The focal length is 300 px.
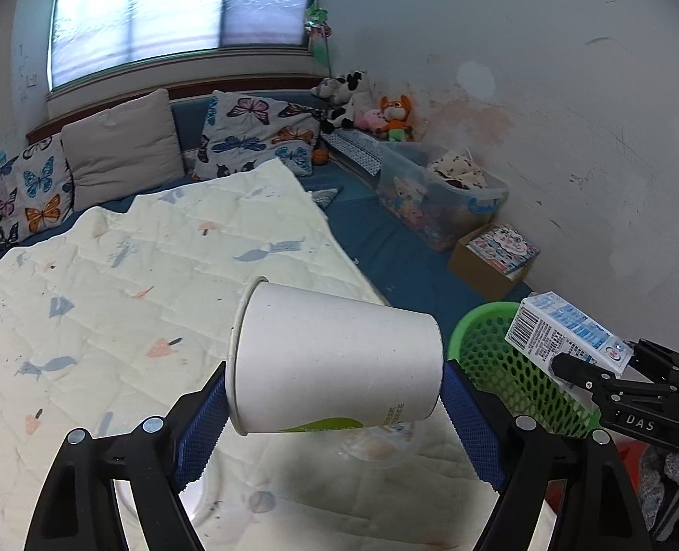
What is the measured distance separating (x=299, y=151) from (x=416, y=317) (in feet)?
4.509

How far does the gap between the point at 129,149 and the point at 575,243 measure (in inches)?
70.03

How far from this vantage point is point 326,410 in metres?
0.099

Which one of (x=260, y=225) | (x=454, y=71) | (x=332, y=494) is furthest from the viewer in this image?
(x=454, y=71)

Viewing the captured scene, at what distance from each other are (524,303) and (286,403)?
192mm

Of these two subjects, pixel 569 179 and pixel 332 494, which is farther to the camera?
pixel 569 179

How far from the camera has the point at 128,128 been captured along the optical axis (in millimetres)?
972

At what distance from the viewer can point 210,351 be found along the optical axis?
0.245 m

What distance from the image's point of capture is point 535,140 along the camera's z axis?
740 mm

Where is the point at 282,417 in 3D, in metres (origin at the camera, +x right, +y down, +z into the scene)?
(-0.020, 0.051, 0.097)

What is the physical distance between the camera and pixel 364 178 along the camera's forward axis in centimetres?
128.8

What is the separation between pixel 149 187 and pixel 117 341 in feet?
3.937

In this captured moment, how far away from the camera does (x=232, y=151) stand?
4.083 ft

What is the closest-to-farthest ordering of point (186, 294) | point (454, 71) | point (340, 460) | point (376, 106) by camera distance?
point (340, 460) → point (186, 294) → point (454, 71) → point (376, 106)

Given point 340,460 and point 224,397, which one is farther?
point 340,460

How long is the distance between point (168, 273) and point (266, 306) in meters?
0.272

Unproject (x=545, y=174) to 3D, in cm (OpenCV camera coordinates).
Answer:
(66.2, -33.3, 74.8)

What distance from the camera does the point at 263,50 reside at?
164.8 cm

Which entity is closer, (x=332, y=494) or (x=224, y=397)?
(x=224, y=397)

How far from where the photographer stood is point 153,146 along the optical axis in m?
1.071

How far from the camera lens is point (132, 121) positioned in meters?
0.970

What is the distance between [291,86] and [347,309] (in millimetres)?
1928

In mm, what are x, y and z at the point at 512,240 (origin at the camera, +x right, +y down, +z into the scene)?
(582, -122, 876)
